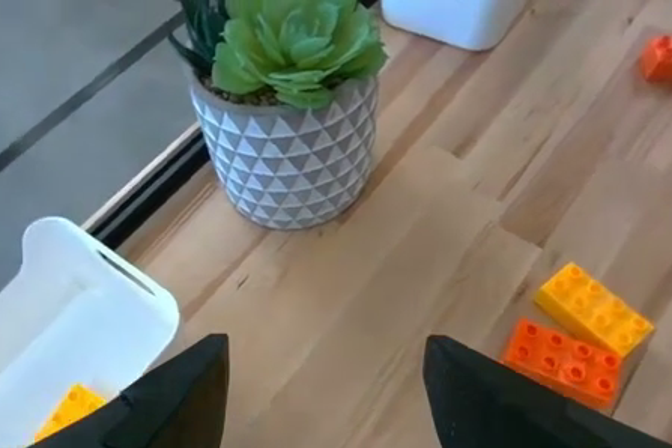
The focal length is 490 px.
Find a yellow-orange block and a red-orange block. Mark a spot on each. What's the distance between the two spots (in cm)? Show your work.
Yellow-orange block: at (573, 298), depth: about 31.8 cm
Red-orange block: at (573, 367), depth: about 29.5 cm
Difference in the image plane: about 4.3 cm
Depth difference = 31.8 - 29.5 = 2.3 cm
Distance = sqrt(difference in the image plane^2 + depth difference^2) = sqrt(4.3^2 + 2.3^2) = 4.9 cm
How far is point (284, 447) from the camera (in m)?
0.312
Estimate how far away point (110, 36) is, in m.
2.059
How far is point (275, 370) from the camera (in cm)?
33.8
